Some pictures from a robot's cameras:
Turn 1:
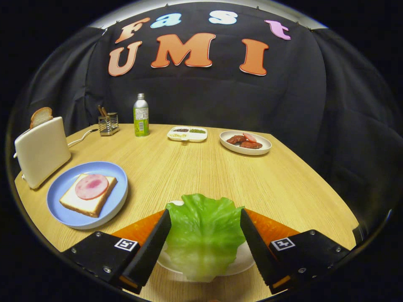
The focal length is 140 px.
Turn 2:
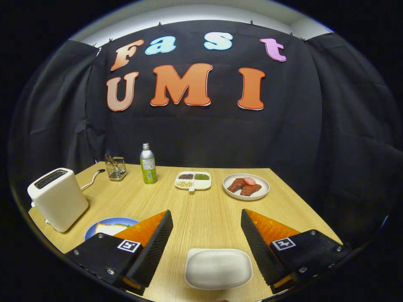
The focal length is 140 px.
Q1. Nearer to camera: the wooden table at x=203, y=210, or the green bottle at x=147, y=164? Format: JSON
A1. {"estimate": "wooden table"}

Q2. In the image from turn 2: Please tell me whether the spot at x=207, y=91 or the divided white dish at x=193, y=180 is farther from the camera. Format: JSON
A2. {"estimate": "spot at x=207, y=91"}

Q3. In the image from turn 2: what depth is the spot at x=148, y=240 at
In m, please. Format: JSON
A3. {"estimate_m": 0.077}

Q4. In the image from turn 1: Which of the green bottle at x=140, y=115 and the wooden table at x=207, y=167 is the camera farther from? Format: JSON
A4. {"estimate": "green bottle"}

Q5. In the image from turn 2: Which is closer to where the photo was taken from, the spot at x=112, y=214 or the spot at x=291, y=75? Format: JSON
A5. {"estimate": "spot at x=112, y=214"}

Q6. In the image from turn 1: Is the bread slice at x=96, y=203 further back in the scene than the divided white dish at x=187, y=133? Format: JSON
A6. {"estimate": false}

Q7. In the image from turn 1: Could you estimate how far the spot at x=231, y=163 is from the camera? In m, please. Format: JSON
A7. {"estimate_m": 0.389}

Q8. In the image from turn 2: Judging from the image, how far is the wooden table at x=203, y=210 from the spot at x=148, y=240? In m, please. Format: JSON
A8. {"estimate_m": 0.383}

